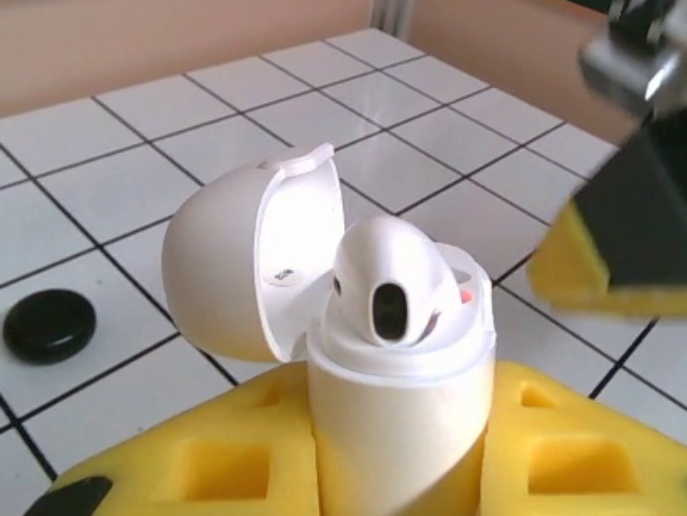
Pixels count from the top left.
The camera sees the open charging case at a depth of 7 centimetres.
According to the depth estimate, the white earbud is 7 centimetres from the camera.
